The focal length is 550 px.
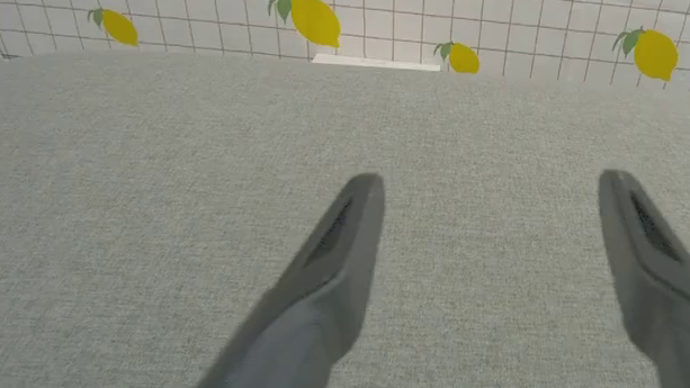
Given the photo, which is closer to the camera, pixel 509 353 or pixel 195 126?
pixel 509 353

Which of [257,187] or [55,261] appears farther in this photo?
[257,187]

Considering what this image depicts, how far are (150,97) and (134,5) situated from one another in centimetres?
68.1

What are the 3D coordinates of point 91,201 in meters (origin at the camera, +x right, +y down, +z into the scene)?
(-0.131, 0.003, 0.326)

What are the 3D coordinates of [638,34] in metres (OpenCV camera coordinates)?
(0.494, -0.273, 0.845)

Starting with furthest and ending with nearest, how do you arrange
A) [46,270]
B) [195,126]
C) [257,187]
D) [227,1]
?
[227,1] > [195,126] > [257,187] > [46,270]

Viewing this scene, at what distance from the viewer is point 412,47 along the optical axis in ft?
3.127

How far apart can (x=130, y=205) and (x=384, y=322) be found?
15.6 centimetres

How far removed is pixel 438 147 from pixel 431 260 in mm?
100

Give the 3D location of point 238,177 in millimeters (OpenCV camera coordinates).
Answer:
(-59, -11, 336)

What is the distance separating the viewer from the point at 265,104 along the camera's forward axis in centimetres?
40.7

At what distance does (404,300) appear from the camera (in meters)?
0.252

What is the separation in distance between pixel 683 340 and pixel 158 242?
0.863ft

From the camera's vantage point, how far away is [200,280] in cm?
27.3

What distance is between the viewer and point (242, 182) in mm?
330

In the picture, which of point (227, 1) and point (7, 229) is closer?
point (7, 229)

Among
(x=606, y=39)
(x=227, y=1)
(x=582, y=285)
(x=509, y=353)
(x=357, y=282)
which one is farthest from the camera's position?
(x=227, y=1)

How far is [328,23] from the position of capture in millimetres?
959

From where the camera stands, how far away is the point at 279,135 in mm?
371

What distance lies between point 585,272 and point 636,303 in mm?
183

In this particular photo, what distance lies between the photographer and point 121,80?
0.452m

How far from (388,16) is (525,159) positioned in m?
0.664

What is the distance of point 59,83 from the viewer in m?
0.453
